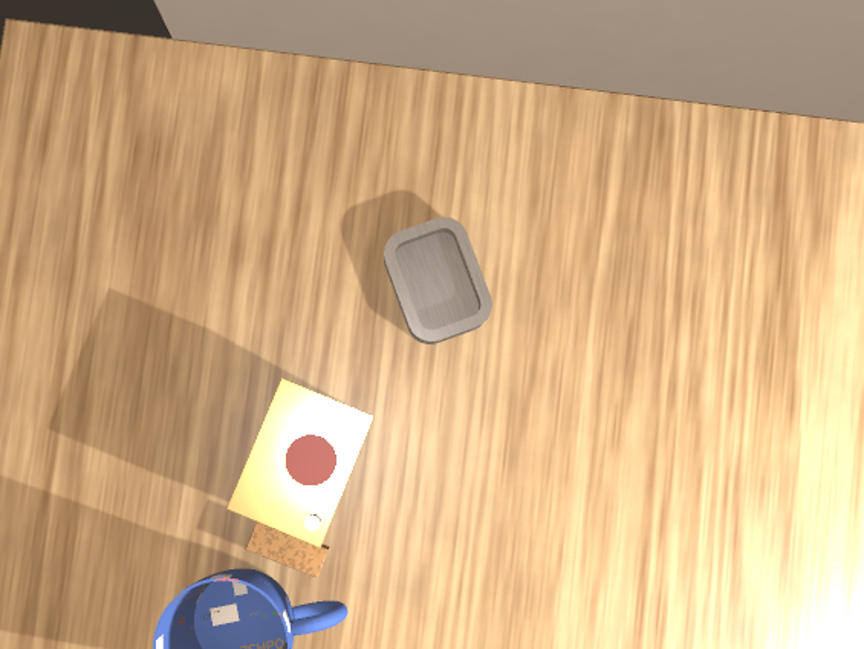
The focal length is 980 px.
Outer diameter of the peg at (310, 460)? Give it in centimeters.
3.3

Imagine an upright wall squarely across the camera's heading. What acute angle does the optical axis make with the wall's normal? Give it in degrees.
82

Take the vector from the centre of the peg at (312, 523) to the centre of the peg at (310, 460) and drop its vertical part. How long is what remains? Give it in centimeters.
4.0

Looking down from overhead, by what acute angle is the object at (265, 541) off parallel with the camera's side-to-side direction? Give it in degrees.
21

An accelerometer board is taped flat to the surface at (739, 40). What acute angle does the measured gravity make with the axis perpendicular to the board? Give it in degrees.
90

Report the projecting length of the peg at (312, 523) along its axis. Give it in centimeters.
1.2

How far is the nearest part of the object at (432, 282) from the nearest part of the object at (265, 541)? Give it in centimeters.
16.0

